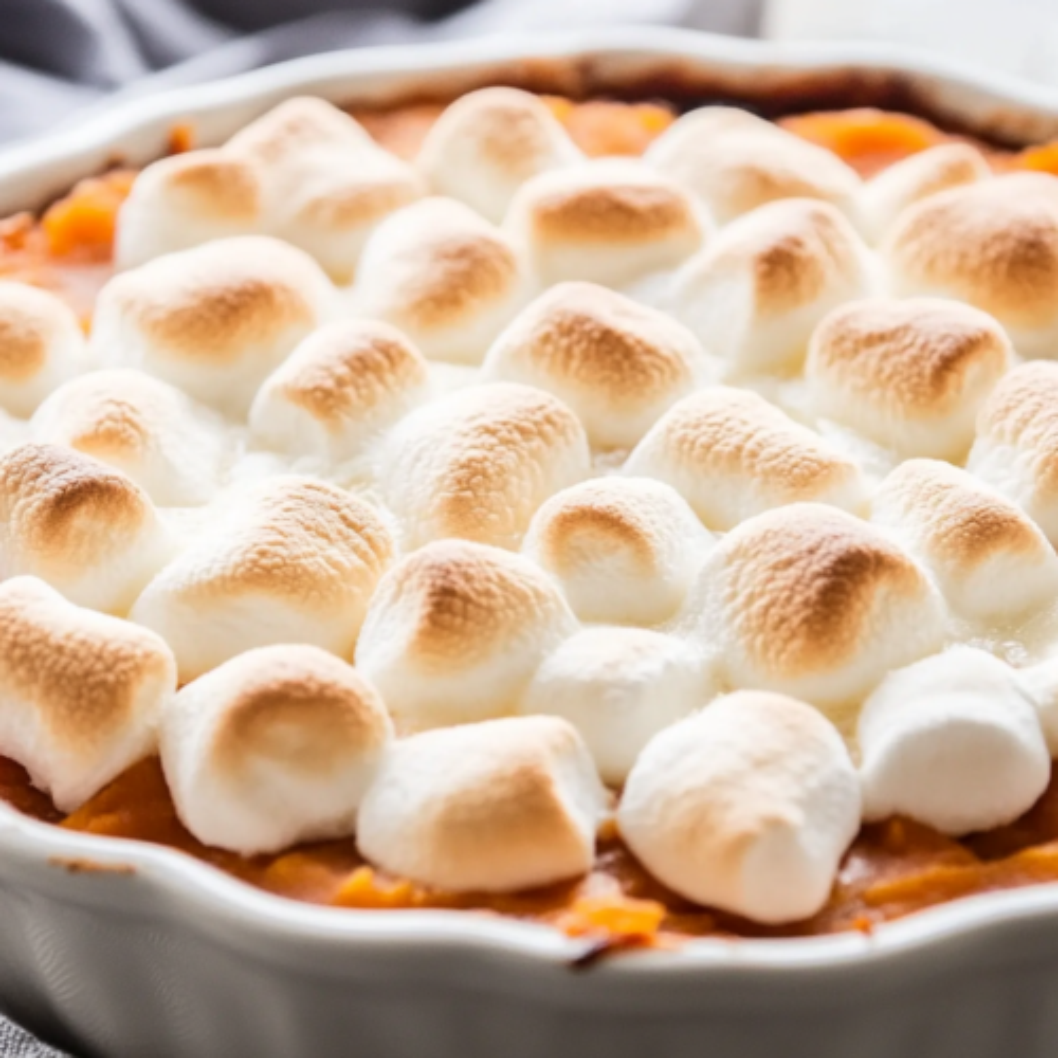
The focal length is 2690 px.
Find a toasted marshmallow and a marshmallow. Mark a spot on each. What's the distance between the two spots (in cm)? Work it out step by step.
Toasted marshmallow: at (271, 576), depth ~ 31.8 cm
Marshmallow: at (813, 606), depth ~ 30.9 cm
Gap across the image ~ 6.3 cm
Depth gap = 31.8 - 30.9 = 0.9 cm
Total distance = sqrt(gap across the image**2 + depth gap**2) = sqrt(6.3**2 + 0.9**2) = 6.4 cm
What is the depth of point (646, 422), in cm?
35.5
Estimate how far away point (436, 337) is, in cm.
37.2
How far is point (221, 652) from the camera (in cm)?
32.0
